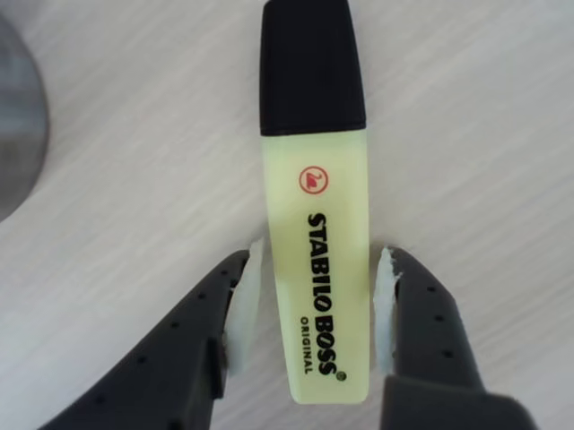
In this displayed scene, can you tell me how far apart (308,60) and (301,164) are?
3.3 centimetres

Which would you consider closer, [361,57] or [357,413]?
[361,57]

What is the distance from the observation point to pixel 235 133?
0.410 feet

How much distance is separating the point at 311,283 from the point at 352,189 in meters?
0.037

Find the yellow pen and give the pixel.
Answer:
(318, 260)

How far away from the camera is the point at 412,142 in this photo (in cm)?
11.7

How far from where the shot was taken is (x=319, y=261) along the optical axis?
0.114 metres

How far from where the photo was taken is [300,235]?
0.369ft

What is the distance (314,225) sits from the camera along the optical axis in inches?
4.37

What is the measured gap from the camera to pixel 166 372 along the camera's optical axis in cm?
6.9

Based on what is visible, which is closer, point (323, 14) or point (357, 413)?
point (323, 14)

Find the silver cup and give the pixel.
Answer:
(18,135)

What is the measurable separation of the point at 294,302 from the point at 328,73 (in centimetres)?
8.1

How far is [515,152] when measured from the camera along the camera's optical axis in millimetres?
117

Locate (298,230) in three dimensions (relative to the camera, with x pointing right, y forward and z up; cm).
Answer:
(1.3, 11.2, 0.2)

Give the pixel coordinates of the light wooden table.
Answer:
(484, 135)

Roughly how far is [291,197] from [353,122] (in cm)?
3.2

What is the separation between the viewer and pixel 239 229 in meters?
0.138

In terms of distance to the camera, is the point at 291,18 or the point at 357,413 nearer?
the point at 291,18

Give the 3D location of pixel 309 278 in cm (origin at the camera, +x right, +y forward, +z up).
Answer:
(1.8, 11.6, -1.6)
